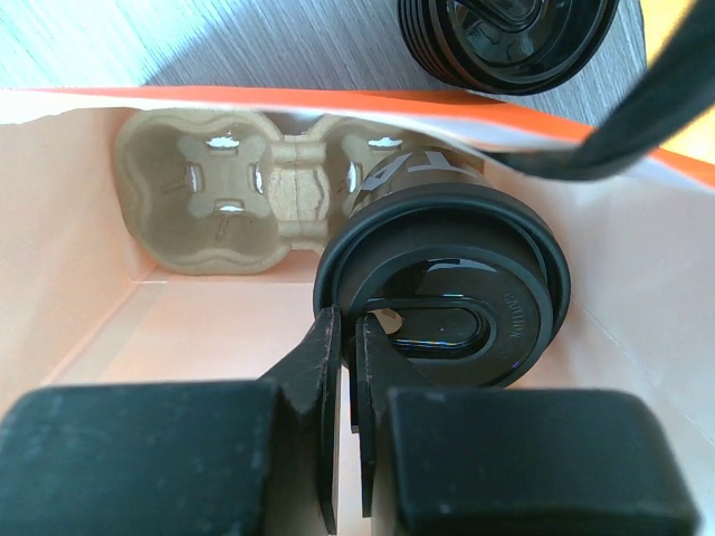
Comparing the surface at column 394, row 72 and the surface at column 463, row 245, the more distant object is the surface at column 394, row 72.
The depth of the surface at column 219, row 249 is twenty-six centimetres.
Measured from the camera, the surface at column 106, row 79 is twenty-seven centimetres away.
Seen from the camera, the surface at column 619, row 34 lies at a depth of twenty-seven centimetres.
